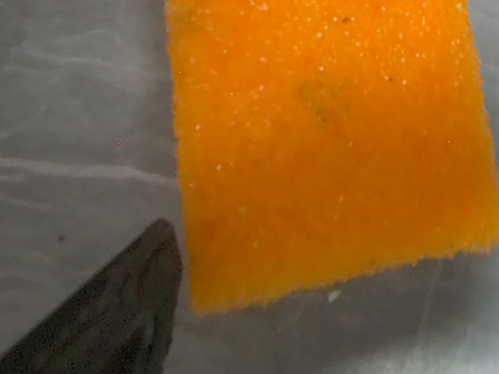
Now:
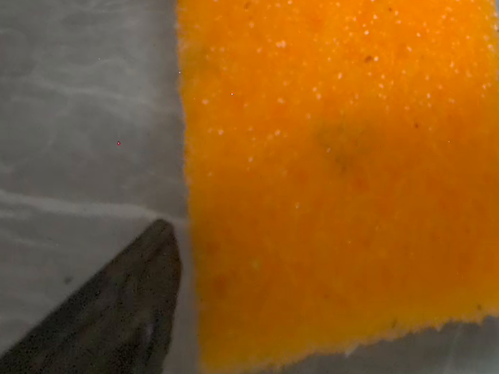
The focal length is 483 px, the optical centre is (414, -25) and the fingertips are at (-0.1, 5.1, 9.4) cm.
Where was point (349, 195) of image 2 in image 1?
[329, 144]
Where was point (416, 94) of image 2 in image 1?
[390, 50]
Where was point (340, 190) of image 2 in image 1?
[320, 140]
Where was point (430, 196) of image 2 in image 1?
[405, 144]
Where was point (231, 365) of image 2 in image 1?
[220, 302]
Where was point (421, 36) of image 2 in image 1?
out of view
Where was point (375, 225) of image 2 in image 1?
[353, 171]
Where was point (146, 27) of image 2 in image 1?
out of view
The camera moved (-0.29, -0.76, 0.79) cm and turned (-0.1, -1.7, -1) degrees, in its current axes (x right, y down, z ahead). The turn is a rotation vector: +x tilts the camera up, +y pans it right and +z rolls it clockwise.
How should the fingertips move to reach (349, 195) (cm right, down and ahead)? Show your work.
In image 1: (329, 144)
Lens distortion: small
Without the rotation = (329, 144) rotated by (0.1, 1.7, 1) degrees = (341, 141)
Shift in y = 141 - 195 = -54 px
Pixels from centre = 141 - (-25) = 166 px
Depth = (focal length · move down - pixels from centre · move ahead) / shift = (483 · (-0.76) - 166 · 0.79) / (-54) = (-367.08 - 131.14) / (-54) = -498.22 / (-54) = 9.2 cm
Right of the camera ≈ -1.2 cm
Down from the camera ≈ 3.9 cm
From the fingertips = (right, down, depth) - fingertips = (-1.2, 3.9, 9.2) - (-0.1, 5.1, 9.4) = (-1.1, -1.2, -0.2) cm
Would closing now pinch that exact spot? maybe
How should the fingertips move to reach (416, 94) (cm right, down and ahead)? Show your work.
In image 1: (390, 50)
Lens distortion: small
Without the rotation = (390, 50) rotated by (0.1, 1.7, 1) degrees = (403, 49)
Shift in y = 49 - 94 = -45 px
Pixels from centre = 49 - (-25) = 74 px
Depth = (focal length · move down - pixels from centre · move ahead) / shift = (483 · (-0.76) - 74 · 0.79) / (-45) = (-367.08 - 58.46) / (-45) = -425.54 / (-45) = 9.5 cm
Right of the camera = (x - centre x) · depth / focal length = (416 - 414) · 9.5 / 483 = 0.0 cm
Down from the camera = (y - centre y) · depth / focal length = (94 - (-25)) · 9.5 / 483 = 2.3 cm
From the fingertips = (right, down, depth) - fingertips = (0.0, 2.3, 9.5) - (-0.1, 5.1, 9.4) = (0.1, -2.8, 0.1) cm
Would closing now pinch that exact spot? no
